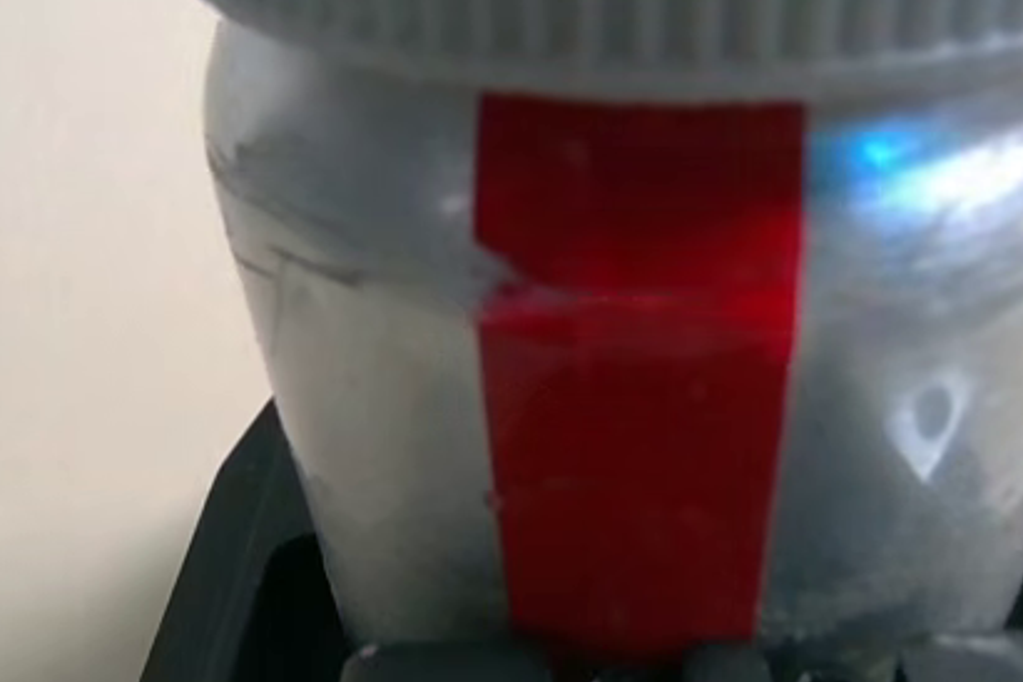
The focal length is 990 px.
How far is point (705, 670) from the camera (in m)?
0.061
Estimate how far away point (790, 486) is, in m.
0.058
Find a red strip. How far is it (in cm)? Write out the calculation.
Location: (643, 225)
Endpoints: (483, 374), (784, 383)
Size in pixels = √((784 − 483)² + (383 − 374)²) = 301 px
True size ≈ 1.7 cm
Distance from the camera = focal length × true size ÷ size in pixels = 990 × 1.7 ÷ 301 = 5.6 cm
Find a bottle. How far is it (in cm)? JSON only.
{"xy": [693, 88], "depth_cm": 4.9}
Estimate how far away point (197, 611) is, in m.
0.077
